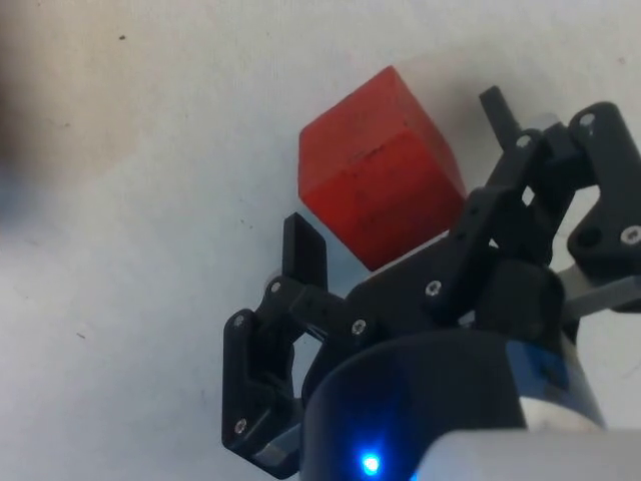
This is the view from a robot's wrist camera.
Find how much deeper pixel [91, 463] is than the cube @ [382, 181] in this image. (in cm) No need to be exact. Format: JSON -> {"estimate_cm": 21}
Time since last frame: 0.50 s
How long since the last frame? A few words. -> 0.50 s
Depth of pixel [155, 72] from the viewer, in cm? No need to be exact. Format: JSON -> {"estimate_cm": 24}
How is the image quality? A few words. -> Bright, slightly soft focus
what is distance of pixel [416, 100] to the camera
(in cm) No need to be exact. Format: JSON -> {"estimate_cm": 25}
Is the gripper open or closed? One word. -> Open
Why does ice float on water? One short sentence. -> Ice is less dense than liquid water.
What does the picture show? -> A black robotic gripper is positioned around a red block on a pale, slightly marked surface.
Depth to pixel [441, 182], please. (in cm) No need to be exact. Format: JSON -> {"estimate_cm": 22}
